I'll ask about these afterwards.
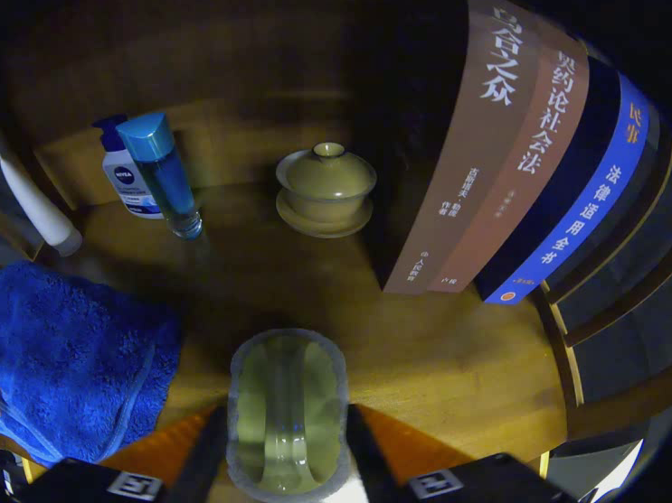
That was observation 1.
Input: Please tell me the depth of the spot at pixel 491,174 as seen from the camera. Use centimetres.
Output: around 13.4 centimeters
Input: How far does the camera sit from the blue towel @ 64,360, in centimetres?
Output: around 10.7 centimeters
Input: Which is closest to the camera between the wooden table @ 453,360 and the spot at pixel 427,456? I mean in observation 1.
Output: the spot at pixel 427,456
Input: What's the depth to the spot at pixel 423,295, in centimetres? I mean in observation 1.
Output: around 23.7 centimeters
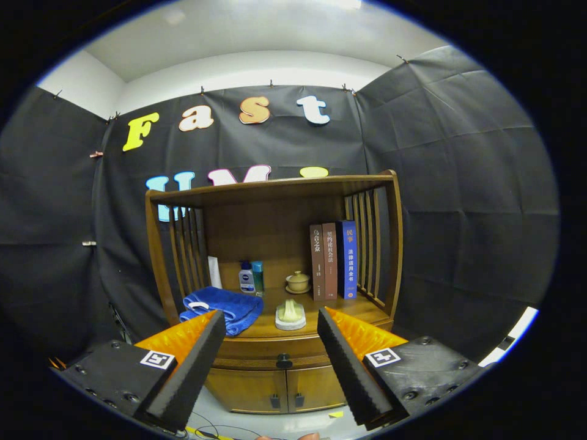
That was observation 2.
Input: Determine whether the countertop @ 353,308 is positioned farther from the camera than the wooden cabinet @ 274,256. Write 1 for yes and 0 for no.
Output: 0
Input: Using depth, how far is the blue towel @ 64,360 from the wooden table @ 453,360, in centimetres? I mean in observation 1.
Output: around 26.9 centimeters
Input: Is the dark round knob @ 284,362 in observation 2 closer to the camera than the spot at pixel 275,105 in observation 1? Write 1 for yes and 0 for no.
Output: 0
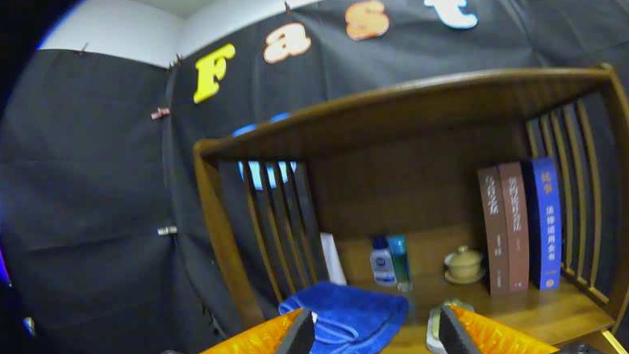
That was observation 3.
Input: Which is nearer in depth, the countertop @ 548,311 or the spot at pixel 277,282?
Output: the countertop @ 548,311
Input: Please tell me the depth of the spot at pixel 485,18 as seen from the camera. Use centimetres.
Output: around 78.6 centimeters
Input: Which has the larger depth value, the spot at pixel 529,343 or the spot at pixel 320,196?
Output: the spot at pixel 320,196
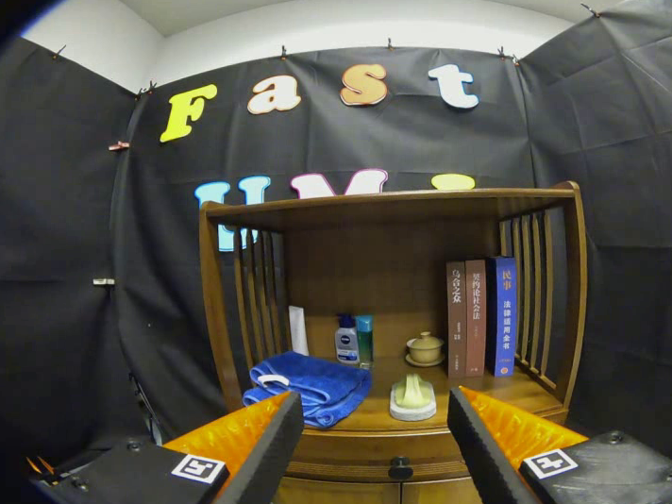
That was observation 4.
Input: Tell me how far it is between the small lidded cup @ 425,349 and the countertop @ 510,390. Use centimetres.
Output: around 21.6 centimeters
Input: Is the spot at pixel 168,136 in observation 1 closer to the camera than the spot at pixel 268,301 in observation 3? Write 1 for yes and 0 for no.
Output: 1
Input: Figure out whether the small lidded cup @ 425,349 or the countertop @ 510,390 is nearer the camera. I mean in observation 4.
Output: the countertop
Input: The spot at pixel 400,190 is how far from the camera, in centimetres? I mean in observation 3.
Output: around 57.2 centimeters
